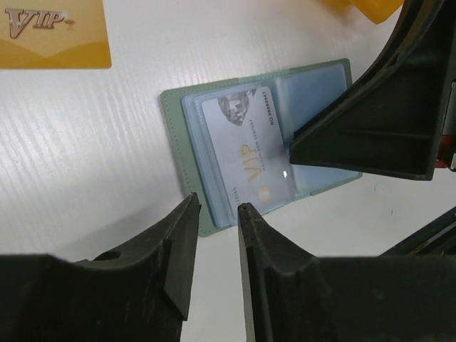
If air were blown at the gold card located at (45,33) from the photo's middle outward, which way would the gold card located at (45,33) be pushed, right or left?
left

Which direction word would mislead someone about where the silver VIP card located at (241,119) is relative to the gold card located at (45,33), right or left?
left

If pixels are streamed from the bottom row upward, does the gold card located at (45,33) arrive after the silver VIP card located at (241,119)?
yes

